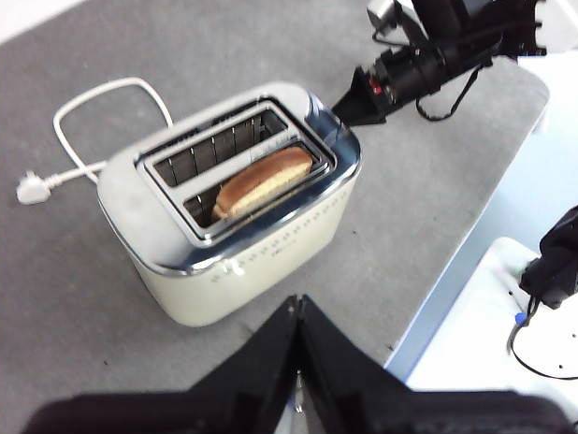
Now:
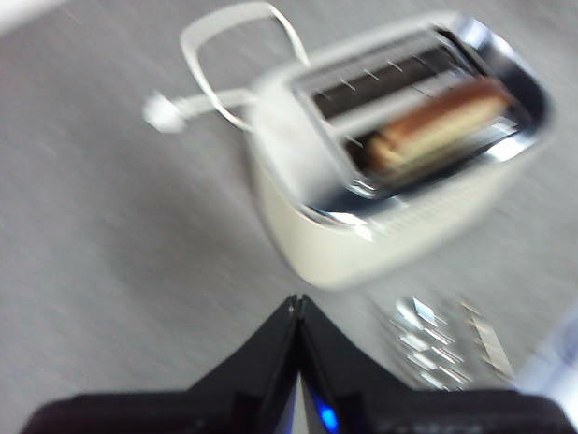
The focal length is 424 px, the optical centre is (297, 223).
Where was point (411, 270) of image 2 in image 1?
[279, 295]
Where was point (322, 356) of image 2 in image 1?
on the gripper
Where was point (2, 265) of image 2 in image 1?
out of view
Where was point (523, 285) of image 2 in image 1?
[374, 291]
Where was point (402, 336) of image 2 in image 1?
hidden
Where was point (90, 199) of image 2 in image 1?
out of view
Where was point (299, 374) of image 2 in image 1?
on the gripper
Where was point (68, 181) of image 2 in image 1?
out of view
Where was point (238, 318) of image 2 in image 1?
[120, 371]
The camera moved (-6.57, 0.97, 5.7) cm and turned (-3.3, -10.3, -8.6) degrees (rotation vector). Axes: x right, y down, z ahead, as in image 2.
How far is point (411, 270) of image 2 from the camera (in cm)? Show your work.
Same point in image 1: (279, 295)
Lens distortion: small
Without the rotation = (279, 295) rotated by (3.3, 10.3, 8.6) degrees = (346, 273)
Shift in x = 346 - 411 = -65 px
Pixels from centre = 346 - 297 = 49 px
Depth = (focal length · move right - pixels from centre · move ahead) / shift = (424 · (-6.57) - 49 · 5.7) / (-65) = (-2785.68 - 279.3) / (-65) = -3064.98 / (-65) = 47.2 cm
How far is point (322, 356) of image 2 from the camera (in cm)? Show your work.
Same point in image 1: it moves with the camera, so can't triangulate
Estimated depth ≈ 9.1 cm
